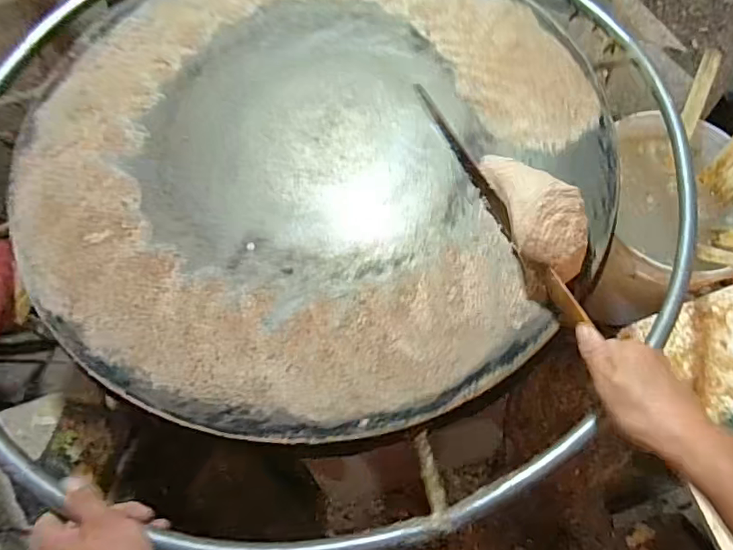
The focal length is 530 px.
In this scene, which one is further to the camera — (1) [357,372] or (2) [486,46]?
(2) [486,46]

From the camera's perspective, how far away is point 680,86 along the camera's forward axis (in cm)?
87.3

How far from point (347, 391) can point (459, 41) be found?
43.8 cm

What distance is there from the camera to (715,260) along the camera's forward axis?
711mm

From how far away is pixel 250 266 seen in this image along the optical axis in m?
0.552

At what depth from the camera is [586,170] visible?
557 millimetres

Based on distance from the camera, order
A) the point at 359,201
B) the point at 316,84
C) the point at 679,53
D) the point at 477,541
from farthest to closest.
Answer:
the point at 477,541 → the point at 679,53 → the point at 316,84 → the point at 359,201

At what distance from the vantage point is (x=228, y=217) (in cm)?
57.2

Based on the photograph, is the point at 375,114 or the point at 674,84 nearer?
the point at 375,114

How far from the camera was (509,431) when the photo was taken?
3.674ft

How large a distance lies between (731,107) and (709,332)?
0.666 metres

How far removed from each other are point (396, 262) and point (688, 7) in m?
0.703

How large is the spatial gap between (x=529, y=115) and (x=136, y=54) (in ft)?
1.511

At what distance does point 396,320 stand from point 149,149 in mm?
330

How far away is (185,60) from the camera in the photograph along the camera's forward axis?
654 millimetres

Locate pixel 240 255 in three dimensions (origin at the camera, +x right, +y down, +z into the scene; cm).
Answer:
(-11.9, -2.1, 55.8)

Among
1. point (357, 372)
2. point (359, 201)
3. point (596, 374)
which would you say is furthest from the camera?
point (359, 201)

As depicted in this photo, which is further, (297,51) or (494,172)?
(297,51)

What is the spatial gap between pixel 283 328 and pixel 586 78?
1.480 feet

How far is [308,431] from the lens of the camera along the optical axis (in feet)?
1.621

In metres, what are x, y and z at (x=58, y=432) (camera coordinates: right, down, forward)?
(-0.357, 0.184, 0.723)

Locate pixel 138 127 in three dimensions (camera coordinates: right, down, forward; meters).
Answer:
(-0.244, -0.164, 0.628)

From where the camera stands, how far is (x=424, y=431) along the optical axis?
0.491 metres
